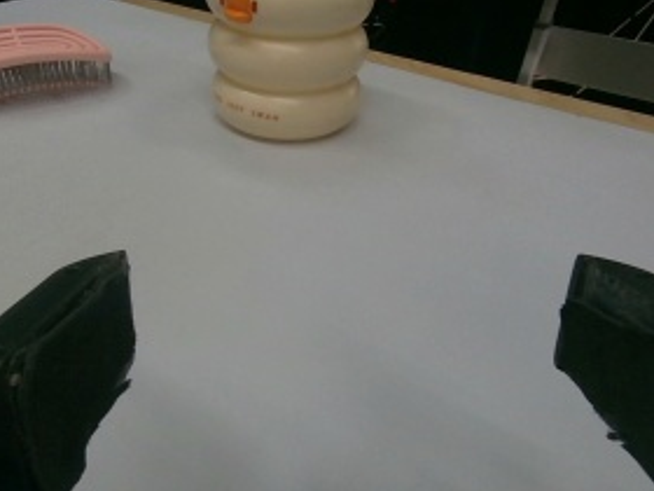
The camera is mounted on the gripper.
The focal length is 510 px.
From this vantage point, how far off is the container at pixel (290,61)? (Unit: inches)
About 11 inches.
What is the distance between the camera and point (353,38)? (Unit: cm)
About 31 centimeters.
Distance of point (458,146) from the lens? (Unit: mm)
About 342 millimeters.
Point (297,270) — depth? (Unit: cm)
About 23 centimeters.
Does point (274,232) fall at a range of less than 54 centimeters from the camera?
Yes.
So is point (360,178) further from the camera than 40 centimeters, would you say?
No.
